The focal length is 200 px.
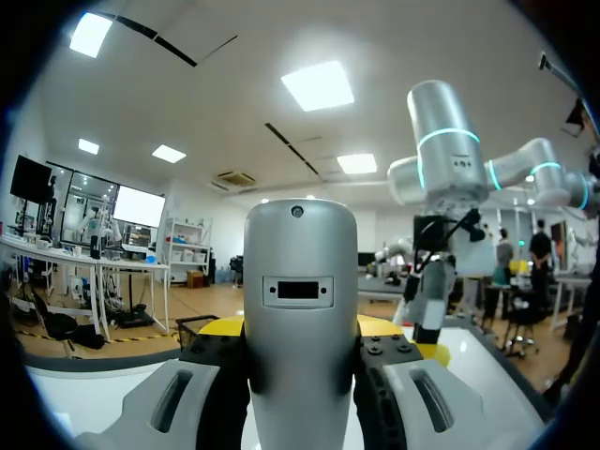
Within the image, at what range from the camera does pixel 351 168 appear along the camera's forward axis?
11.334 ft

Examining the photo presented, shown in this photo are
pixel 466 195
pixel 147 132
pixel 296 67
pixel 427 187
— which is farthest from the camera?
pixel 147 132

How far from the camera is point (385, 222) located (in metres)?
4.749

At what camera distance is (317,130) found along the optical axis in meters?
2.496

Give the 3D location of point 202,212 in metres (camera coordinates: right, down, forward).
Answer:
(-2.678, -0.513, 4.688)

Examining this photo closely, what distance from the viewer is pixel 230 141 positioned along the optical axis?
9.029 ft

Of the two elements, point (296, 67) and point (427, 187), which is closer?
point (427, 187)

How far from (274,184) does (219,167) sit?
135.8 centimetres

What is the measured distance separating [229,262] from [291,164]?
3.265 m

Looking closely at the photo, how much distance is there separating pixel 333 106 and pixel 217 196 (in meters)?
4.137

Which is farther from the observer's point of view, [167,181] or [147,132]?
[167,181]

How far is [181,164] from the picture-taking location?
11.133 ft

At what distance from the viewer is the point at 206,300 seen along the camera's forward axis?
314.7 cm

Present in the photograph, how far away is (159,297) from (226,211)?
3178 millimetres

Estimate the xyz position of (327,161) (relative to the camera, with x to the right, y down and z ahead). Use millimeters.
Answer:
(405, -1239, 3337)

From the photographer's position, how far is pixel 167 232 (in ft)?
12.895

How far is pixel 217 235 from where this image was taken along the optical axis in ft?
16.494
